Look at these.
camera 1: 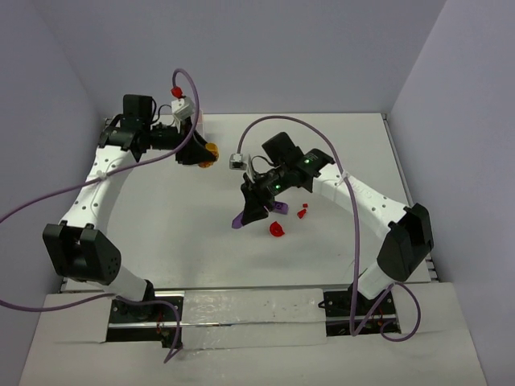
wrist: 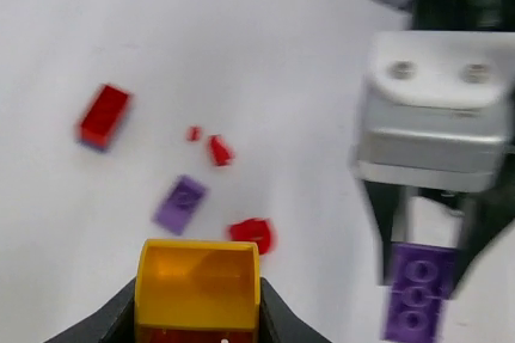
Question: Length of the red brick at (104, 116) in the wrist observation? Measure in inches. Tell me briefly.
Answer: About 2.8 inches.

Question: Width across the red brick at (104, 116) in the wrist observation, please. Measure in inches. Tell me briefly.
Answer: Around 1.4 inches across.

